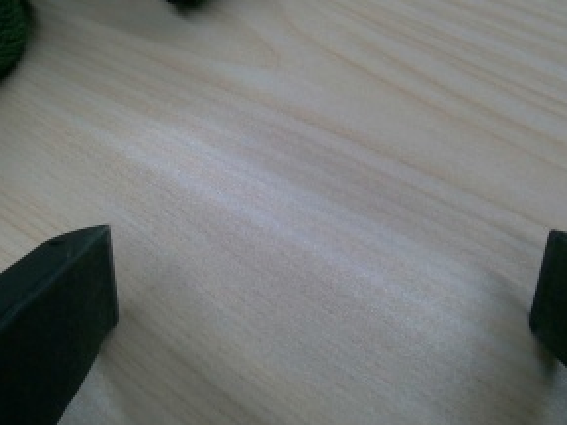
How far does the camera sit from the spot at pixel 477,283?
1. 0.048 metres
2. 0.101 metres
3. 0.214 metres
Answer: 2. 0.101 metres
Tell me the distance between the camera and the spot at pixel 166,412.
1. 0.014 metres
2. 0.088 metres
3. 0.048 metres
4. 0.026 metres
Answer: 2. 0.088 metres
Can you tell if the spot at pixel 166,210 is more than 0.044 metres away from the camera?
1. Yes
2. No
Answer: 1. Yes
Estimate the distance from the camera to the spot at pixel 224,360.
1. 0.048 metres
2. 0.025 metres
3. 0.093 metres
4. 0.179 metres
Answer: 3. 0.093 metres
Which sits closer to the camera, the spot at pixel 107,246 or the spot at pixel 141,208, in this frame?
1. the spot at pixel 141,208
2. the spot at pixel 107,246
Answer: 2. the spot at pixel 107,246
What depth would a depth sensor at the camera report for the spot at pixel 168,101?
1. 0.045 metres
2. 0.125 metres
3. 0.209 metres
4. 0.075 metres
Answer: 2. 0.125 metres
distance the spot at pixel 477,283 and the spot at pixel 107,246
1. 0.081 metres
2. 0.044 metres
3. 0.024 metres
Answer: 1. 0.081 metres
